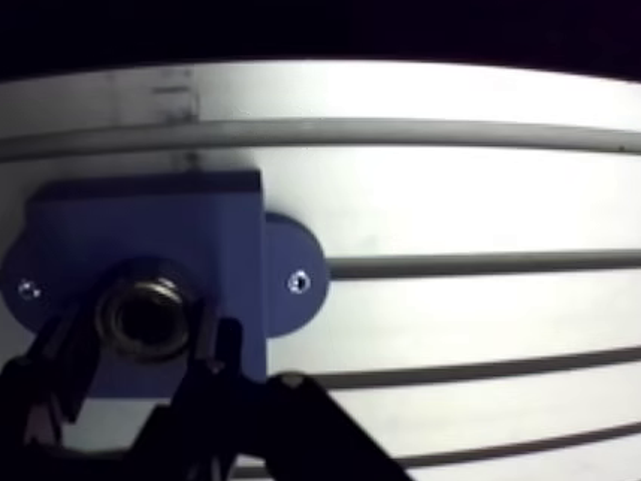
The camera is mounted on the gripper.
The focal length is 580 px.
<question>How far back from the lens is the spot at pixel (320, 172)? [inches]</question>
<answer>8 in</answer>
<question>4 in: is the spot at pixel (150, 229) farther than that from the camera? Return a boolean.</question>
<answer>true</answer>
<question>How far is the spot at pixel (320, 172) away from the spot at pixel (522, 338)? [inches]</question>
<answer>4 in</answer>
